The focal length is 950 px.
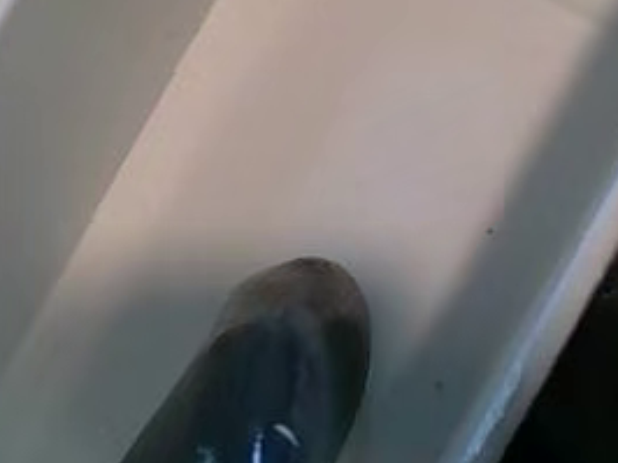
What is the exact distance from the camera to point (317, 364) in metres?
0.077

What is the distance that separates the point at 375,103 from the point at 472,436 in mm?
48

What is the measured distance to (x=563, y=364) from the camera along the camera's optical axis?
91 mm

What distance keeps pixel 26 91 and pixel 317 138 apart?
35 millimetres

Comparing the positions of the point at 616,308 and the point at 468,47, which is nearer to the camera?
the point at 616,308

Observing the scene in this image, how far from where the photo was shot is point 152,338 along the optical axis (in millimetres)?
122

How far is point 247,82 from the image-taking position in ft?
0.401

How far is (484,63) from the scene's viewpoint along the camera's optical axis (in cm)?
11.4

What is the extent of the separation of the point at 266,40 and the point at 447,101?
0.025 meters

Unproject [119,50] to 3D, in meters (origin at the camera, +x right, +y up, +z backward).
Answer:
(-0.023, 0.022, -0.114)

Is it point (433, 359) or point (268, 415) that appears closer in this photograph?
point (268, 415)

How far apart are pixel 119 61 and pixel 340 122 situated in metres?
0.028

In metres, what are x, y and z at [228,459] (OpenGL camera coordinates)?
(-0.006, -0.016, -0.068)

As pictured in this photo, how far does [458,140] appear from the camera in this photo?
0.113 metres

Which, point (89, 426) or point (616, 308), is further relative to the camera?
point (89, 426)

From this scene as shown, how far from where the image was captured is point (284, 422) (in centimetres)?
7.1

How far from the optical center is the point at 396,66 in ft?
0.386

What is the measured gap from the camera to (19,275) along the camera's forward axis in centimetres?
11.8

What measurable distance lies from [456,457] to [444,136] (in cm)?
4.2

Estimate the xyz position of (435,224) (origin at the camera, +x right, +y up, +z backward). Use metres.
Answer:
(0.015, 0.001, -0.112)
